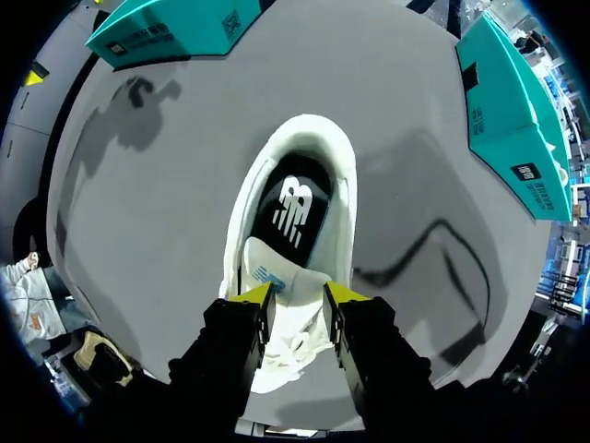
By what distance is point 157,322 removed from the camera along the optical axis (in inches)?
8.16

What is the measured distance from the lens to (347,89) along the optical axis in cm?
20.8

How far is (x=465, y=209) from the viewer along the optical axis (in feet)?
0.681

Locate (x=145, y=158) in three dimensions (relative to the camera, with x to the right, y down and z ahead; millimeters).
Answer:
(-221, -78, 208)

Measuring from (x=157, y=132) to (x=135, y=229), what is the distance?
0.143 m

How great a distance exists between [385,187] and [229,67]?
26.5 cm

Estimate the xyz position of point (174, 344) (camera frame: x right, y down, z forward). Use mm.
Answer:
(-195, 207, 207)

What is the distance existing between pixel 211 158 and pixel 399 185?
0.224 metres

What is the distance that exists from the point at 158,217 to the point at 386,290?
0.998 feet

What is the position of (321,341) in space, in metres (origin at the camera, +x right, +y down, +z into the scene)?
(0.016, 0.094, 0.120)

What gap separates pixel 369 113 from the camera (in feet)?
0.683

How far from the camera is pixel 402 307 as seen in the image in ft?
0.682

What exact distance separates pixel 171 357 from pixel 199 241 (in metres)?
0.232

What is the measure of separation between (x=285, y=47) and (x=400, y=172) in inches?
9.31

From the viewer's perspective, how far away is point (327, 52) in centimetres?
20.8

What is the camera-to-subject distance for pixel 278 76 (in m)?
0.208

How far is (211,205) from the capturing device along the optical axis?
0.208 metres

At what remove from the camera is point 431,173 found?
8.18 inches
